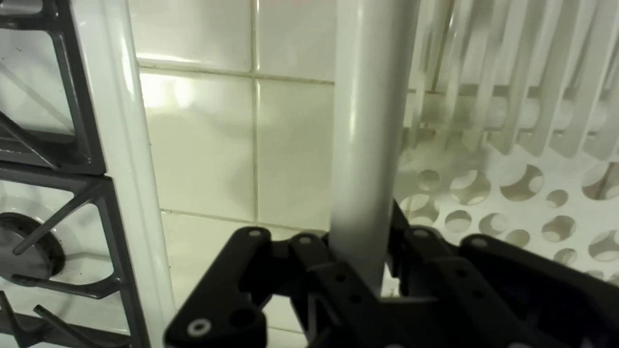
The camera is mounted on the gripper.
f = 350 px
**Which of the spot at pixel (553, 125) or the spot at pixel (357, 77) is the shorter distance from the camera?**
the spot at pixel (357, 77)

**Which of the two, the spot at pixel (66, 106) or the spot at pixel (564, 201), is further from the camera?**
the spot at pixel (66, 106)

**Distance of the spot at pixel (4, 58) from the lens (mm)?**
288 millimeters

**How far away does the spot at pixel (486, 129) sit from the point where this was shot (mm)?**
214 millimeters

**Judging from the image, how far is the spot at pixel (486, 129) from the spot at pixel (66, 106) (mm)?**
322 millimeters

